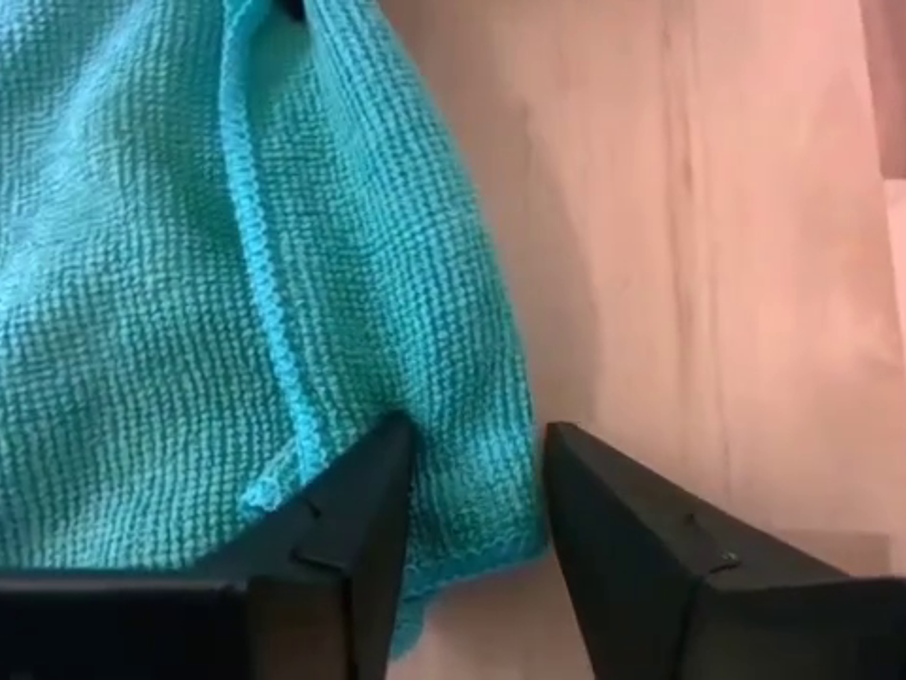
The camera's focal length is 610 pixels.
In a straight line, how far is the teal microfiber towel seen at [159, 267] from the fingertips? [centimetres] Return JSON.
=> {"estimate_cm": 6.4}
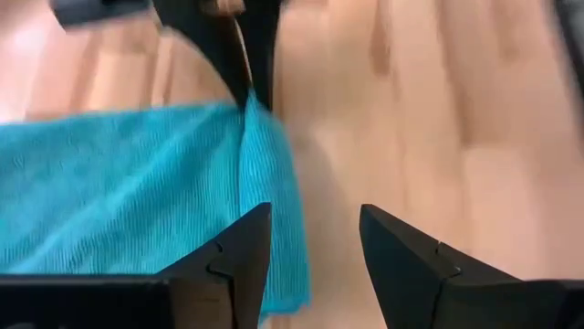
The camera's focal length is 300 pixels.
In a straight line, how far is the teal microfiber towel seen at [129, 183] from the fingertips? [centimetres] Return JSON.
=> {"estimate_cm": 14.0}
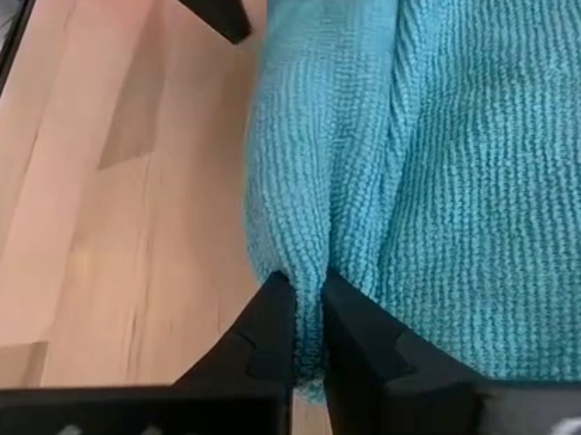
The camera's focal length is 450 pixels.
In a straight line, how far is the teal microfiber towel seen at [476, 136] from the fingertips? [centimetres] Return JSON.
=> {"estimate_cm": 5.6}
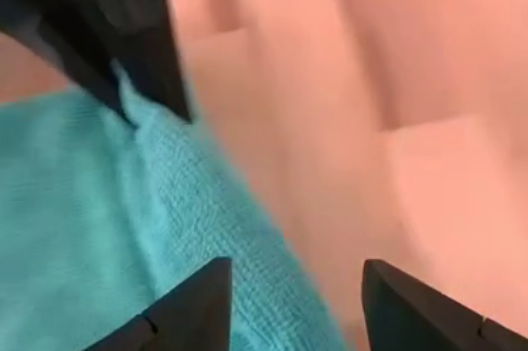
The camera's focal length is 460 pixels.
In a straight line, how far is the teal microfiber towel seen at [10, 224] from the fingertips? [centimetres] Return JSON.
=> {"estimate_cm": 11.5}
